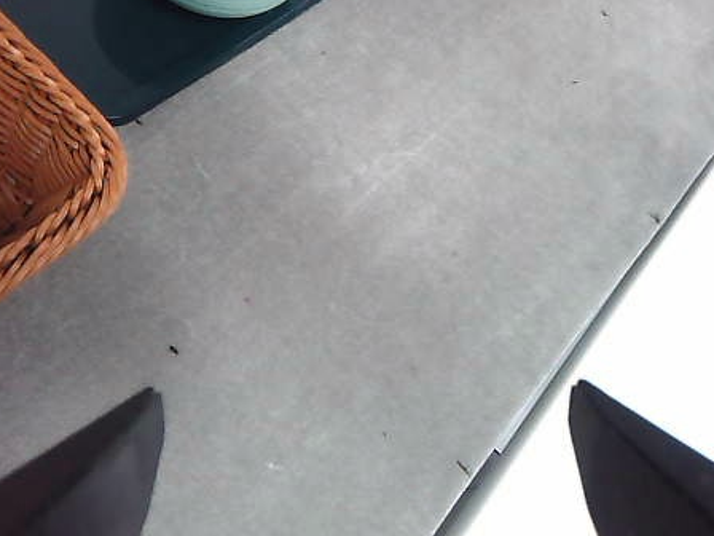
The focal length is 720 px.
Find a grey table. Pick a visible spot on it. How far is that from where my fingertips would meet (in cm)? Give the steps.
Where the fingertips would meet: at (374, 404), depth ≈ 12.3 cm
Grey table: at (451, 197), depth ≈ 43.1 cm
Ahead = object depth - fingertip depth = 43.1 - 12.3 = 30.8 cm
Right of the fingertips ≈ 4.8 cm
Down from the fingertips ≈ -5.0 cm
Straight-line distance = √(ahead² + right² + down²) = √(30.8² + 4.8² + (-5.0)²) = 31.6 cm
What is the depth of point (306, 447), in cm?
35.2
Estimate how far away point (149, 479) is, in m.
0.114
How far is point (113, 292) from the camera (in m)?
0.346
